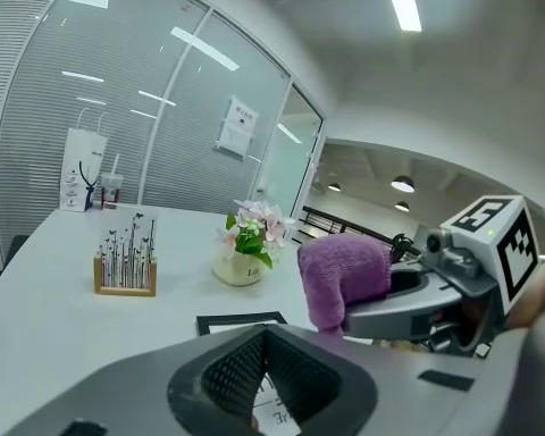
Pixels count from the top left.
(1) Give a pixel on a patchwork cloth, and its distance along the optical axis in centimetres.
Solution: Not in view
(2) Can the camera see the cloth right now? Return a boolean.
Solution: True
